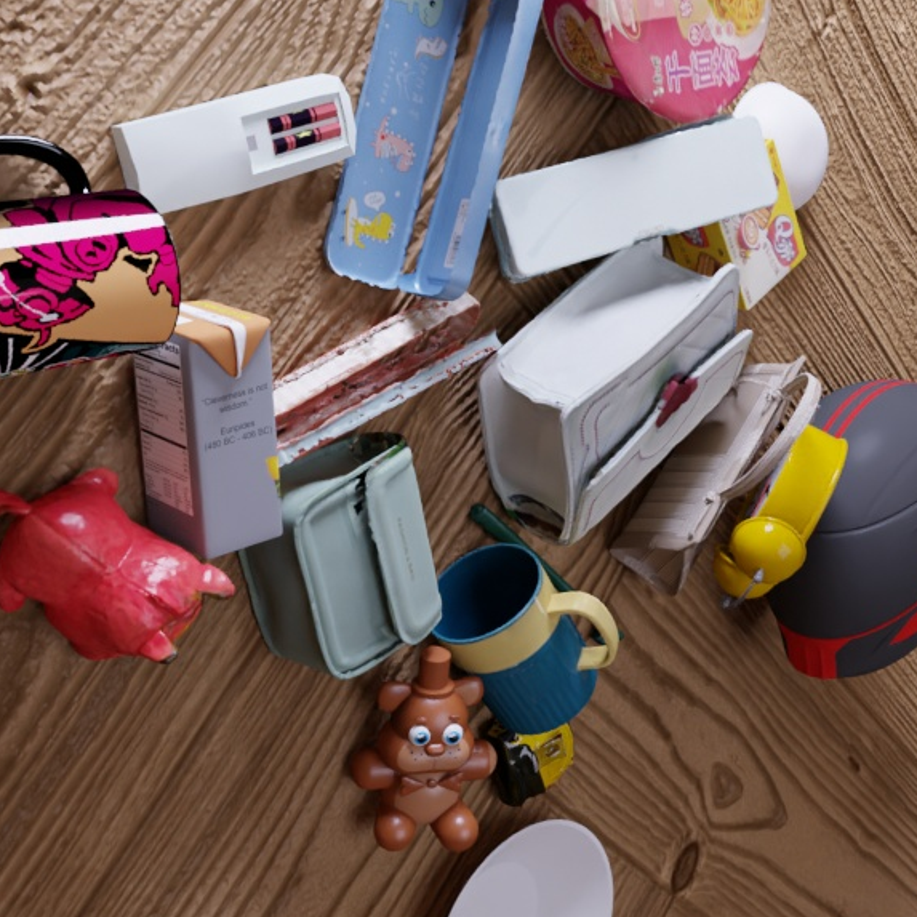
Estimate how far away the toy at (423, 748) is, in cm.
93.2
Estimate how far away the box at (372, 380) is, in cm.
88.0
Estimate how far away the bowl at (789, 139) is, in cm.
115.7
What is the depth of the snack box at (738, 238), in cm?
109.8
